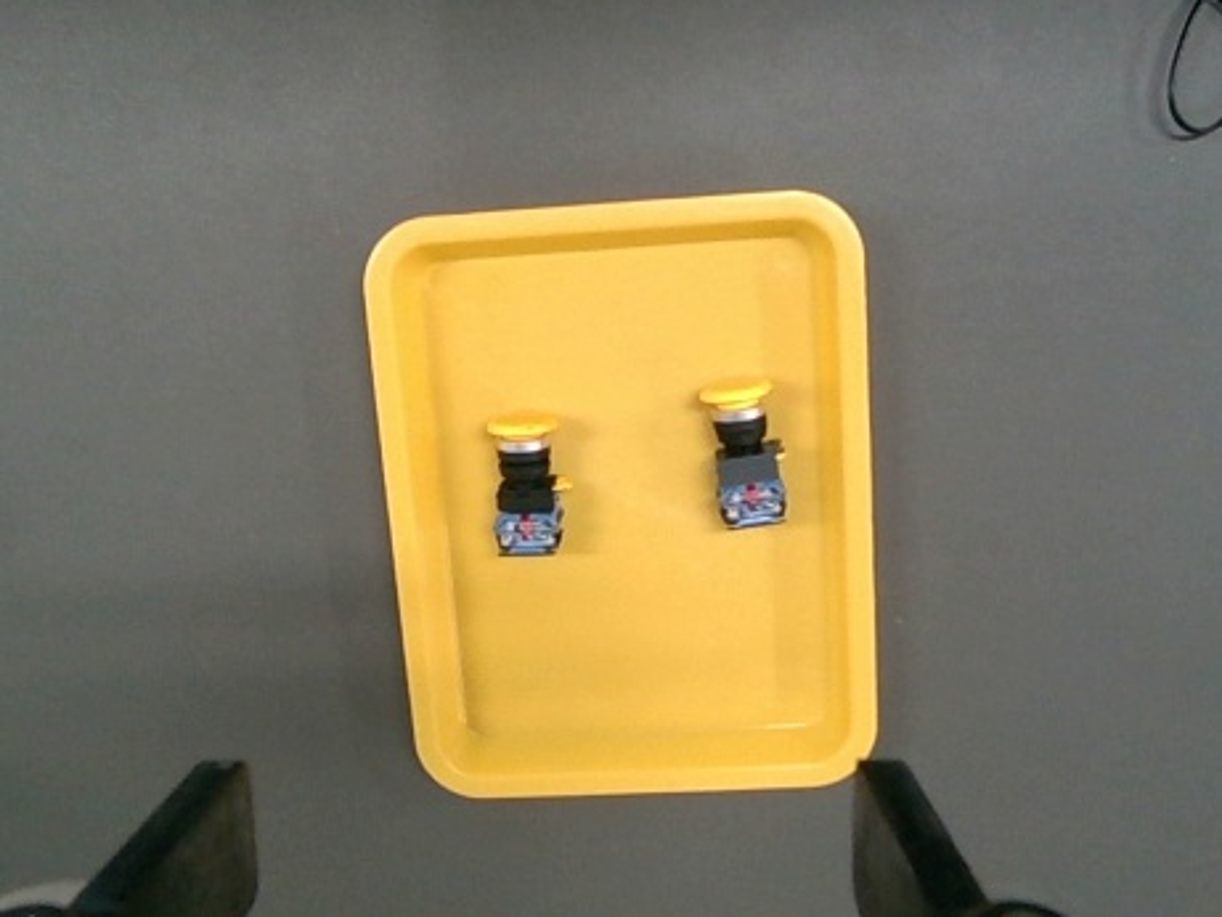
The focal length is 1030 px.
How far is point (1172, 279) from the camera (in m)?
0.551
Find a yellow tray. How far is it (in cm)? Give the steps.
Position in the image: (679, 650)
Edge pixels: (611, 205), (637, 791)
Apparent size = sqrt((637 - 611)^2 + (791 - 205)^2) = 587 px
Physical size: about 33.4 cm
Depth = focal length * physical size / apparent size = 1030 * 33.4 / 587 = 58.6 cm
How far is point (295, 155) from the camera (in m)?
0.572
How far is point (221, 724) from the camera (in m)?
0.637
